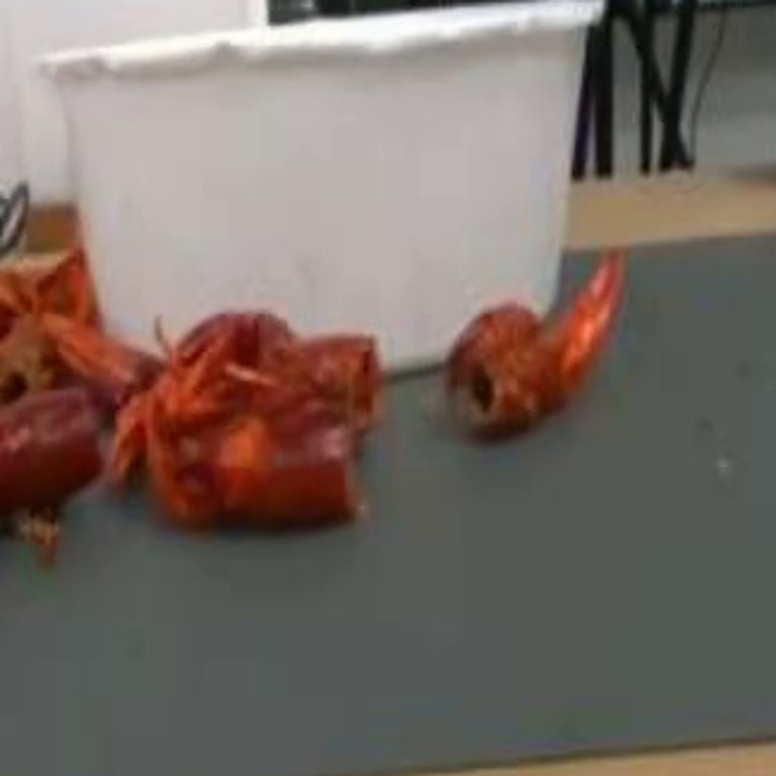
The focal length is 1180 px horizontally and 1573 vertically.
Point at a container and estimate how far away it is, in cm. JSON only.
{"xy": [324, 171], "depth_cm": 38.1}
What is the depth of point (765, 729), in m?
0.207
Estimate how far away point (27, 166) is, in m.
0.743
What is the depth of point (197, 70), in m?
0.377
